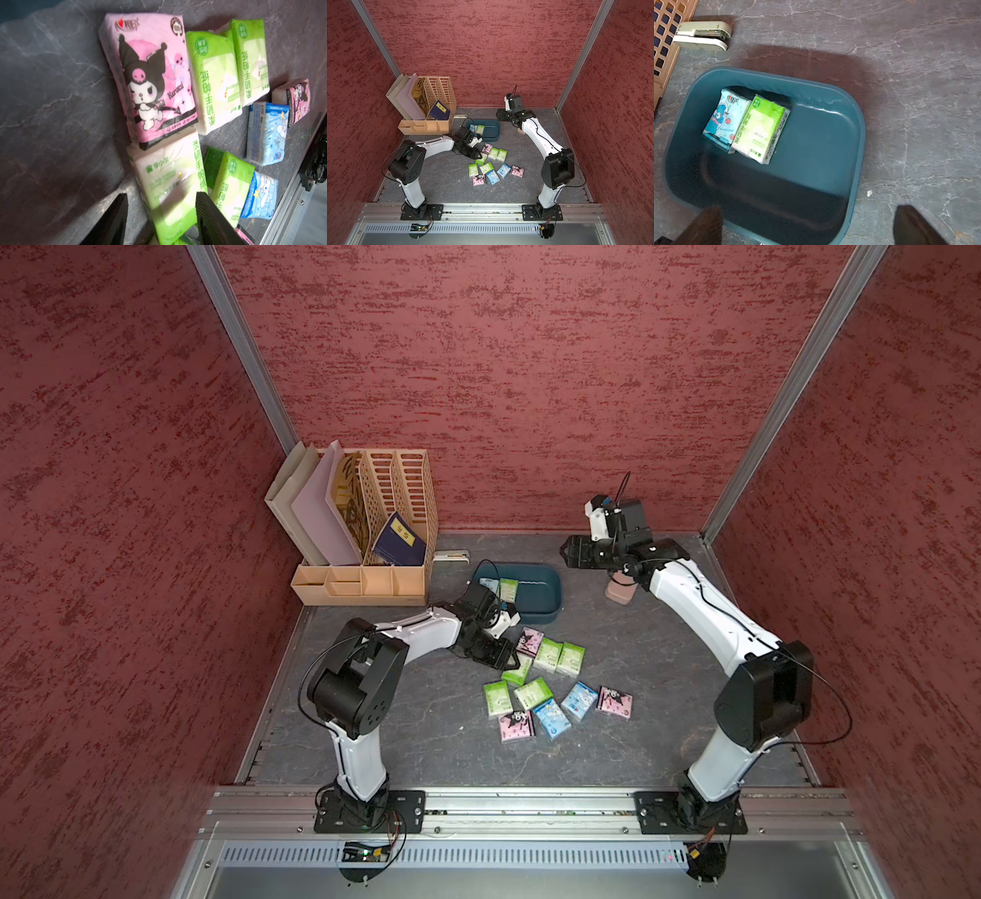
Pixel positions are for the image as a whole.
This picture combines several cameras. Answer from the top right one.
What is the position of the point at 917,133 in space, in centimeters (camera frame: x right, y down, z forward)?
(11.8, 1.0, 31.8)

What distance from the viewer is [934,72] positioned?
32.5 cm

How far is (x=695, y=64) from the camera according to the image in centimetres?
42.8

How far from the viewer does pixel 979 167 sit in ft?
0.973

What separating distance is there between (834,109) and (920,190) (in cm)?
13.0

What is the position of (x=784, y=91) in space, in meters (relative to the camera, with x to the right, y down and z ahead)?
(-0.046, -0.041, 0.344)

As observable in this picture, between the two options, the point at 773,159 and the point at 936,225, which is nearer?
the point at 936,225

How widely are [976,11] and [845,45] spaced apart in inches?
6.76

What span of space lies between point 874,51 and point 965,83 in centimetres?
11.5

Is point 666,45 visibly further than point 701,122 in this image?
Yes

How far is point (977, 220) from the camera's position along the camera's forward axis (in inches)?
11.43

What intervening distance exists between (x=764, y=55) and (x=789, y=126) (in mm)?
119

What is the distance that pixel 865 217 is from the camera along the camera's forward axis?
31.8 centimetres

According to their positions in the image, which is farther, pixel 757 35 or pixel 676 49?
pixel 676 49

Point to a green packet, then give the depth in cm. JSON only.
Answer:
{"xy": [759, 130], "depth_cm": 33.7}

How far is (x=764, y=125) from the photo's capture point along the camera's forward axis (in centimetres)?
33.6

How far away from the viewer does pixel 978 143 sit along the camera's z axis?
30.0cm

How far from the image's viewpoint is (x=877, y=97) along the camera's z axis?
33.8 cm

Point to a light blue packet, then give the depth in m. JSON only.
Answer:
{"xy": [726, 116], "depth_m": 0.350}
